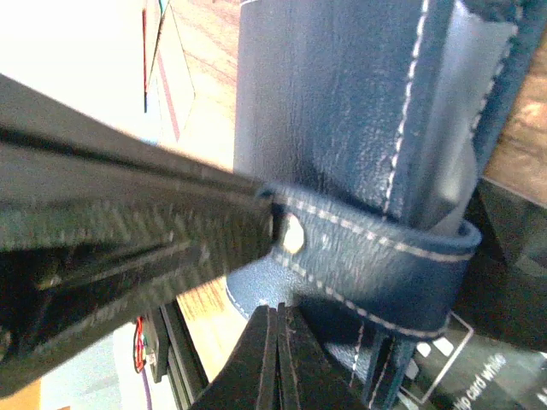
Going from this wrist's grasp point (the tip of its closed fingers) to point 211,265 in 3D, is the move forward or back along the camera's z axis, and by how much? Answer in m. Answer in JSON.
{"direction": "back", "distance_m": 0.019}

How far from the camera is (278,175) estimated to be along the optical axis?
0.292ft

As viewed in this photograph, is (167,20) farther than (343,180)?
Yes

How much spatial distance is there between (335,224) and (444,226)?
19 mm

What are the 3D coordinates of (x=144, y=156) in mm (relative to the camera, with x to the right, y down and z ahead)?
(-26, -10, 69)

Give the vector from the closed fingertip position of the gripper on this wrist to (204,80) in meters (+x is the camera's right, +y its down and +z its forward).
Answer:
(-0.038, -0.102, 0.087)

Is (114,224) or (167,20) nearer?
(114,224)

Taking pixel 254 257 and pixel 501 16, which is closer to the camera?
pixel 501 16

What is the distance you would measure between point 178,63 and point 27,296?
18.0 cm

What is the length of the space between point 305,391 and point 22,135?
2.72 inches

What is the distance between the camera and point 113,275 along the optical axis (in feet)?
0.271

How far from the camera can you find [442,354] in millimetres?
73

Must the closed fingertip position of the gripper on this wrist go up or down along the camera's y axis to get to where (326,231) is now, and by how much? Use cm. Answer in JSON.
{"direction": "up", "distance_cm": 2.9}

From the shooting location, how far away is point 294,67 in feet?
0.255

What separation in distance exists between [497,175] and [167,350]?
0.313 metres

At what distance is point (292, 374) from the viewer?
60 millimetres

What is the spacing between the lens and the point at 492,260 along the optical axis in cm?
6.3

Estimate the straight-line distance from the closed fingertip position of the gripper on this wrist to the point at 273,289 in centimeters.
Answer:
1.0

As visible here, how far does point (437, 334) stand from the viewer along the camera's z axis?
60mm

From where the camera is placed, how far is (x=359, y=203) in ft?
0.212

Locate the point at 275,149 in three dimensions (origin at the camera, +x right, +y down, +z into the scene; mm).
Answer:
(1, -15, 89)

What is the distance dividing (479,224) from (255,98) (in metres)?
0.066

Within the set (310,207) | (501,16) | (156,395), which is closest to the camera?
(501,16)

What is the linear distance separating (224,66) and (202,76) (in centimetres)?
3.1

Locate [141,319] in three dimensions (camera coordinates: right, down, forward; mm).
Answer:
(-144, 127, 366)

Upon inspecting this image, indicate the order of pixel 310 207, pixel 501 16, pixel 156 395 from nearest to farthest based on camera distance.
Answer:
pixel 501 16 → pixel 310 207 → pixel 156 395

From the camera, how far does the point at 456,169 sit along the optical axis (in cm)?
5.3
